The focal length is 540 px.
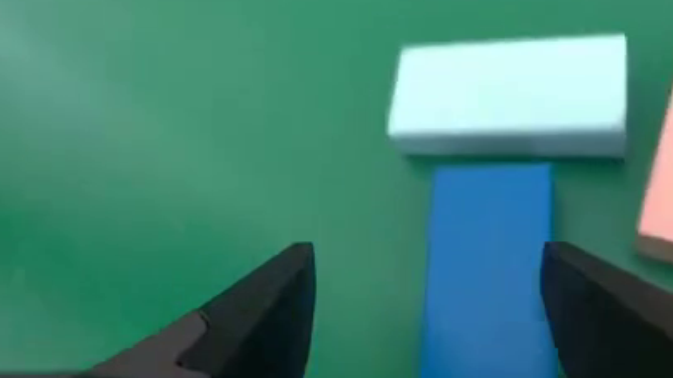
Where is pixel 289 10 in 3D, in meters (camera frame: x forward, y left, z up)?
(0.208, 0.018, 0.069)

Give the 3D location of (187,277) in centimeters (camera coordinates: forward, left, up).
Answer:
(17.5, 4.7, -2.8)

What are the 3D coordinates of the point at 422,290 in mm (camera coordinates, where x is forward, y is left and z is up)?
(141, -23, -27)

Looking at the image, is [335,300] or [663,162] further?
[335,300]

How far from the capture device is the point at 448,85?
0.145 meters

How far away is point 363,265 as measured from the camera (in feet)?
0.497

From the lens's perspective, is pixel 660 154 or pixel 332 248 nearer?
pixel 660 154

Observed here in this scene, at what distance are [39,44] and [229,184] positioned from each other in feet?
0.513

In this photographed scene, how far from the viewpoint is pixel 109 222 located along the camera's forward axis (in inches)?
7.88

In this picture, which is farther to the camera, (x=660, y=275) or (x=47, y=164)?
(x=47, y=164)

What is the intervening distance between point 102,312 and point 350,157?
0.097m

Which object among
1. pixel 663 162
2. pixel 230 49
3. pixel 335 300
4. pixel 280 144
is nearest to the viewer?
pixel 663 162

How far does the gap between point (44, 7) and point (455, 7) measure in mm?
222

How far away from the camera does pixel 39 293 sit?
0.199 meters

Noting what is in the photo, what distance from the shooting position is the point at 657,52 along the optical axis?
0.140 metres

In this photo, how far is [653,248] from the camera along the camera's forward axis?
0.115 m

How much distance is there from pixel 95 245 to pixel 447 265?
13.2 cm

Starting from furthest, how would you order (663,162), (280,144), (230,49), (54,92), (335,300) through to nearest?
(54,92), (230,49), (280,144), (335,300), (663,162)

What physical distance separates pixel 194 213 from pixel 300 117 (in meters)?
0.048

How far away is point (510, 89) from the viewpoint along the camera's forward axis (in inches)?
5.37

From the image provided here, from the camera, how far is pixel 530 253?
12.0 cm

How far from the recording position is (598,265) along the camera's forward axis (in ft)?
0.291

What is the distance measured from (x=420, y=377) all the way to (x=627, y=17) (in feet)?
0.380
